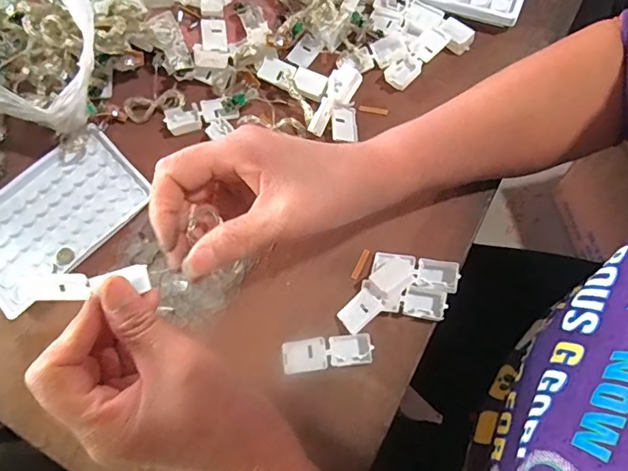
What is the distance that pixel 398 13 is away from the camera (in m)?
0.398

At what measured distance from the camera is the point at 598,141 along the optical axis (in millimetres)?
326

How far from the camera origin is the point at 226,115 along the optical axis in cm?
38.6

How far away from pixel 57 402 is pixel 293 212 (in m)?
0.130

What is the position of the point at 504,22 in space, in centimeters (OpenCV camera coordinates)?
(14.9, -16.7, 38.1)

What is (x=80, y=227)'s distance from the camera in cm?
37.3

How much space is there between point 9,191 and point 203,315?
0.190m

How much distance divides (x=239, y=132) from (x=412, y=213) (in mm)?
147

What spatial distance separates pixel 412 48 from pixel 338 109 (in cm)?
7.8

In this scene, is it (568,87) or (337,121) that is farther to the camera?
(337,121)

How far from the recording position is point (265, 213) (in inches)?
9.69

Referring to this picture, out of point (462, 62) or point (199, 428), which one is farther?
point (462, 62)

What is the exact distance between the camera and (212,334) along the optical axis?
0.334 m

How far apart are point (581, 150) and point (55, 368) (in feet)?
1.085

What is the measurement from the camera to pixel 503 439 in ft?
0.954

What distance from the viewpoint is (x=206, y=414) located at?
0.750 ft

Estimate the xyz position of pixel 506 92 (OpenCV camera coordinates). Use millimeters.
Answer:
(118, -88, 301)

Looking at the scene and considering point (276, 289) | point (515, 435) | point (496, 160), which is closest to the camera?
point (515, 435)

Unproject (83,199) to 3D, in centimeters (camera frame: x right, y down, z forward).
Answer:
(-17.4, -2.8, 38.1)

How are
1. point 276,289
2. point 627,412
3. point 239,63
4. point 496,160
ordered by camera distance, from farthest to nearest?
point 239,63 > point 276,289 > point 496,160 > point 627,412

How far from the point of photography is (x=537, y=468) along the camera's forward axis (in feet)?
0.763

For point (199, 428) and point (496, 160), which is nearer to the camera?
point (199, 428)

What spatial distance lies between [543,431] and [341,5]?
13.01 inches
